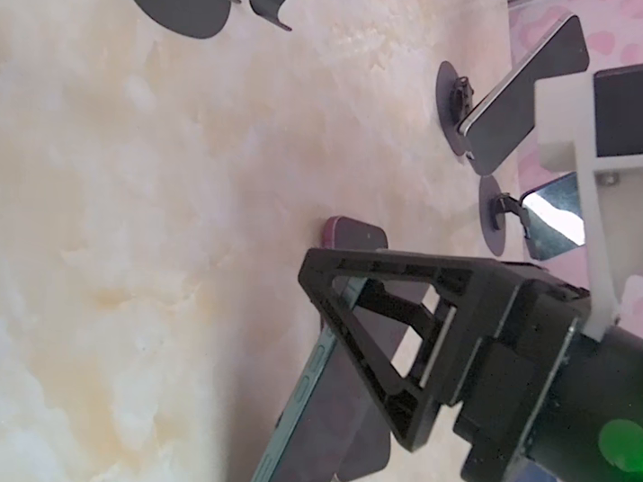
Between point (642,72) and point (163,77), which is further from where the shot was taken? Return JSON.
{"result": "point (163,77)"}

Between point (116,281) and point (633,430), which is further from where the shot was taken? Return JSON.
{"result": "point (116,281)"}

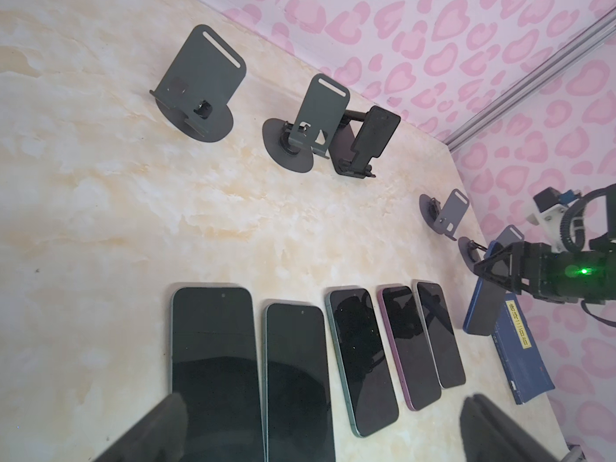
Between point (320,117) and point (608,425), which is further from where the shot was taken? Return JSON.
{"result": "point (608,425)"}

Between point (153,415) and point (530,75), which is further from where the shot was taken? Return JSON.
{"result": "point (530,75)"}

